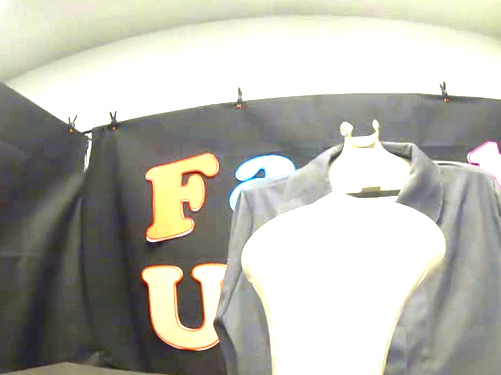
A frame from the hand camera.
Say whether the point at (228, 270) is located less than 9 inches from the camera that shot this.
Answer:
no
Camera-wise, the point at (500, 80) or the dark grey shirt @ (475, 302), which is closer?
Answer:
The dark grey shirt @ (475, 302) is closer to the camera.
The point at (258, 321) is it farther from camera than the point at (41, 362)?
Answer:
no
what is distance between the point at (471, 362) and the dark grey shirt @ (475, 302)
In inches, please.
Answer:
That's roughly 4 inches.
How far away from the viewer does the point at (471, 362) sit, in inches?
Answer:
Estimated at 12 inches.
